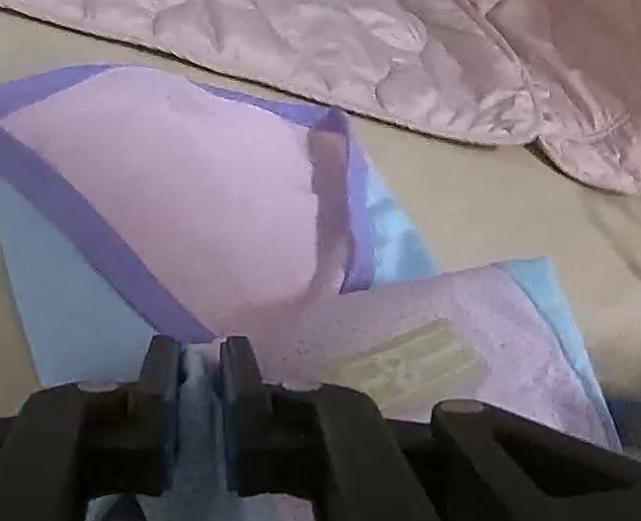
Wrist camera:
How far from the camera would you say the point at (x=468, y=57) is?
about 45.2 centimeters
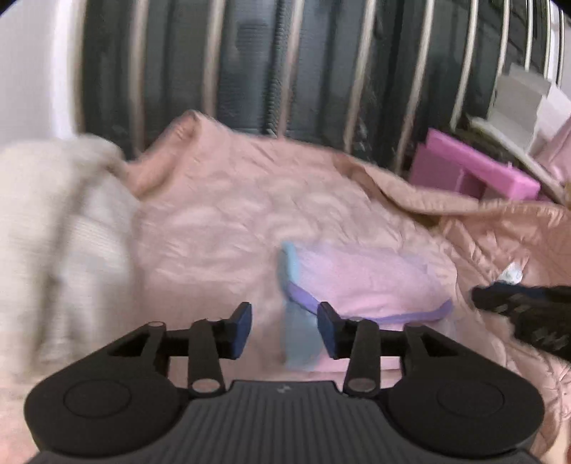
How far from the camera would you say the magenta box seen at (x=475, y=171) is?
about 37.6 centimeters
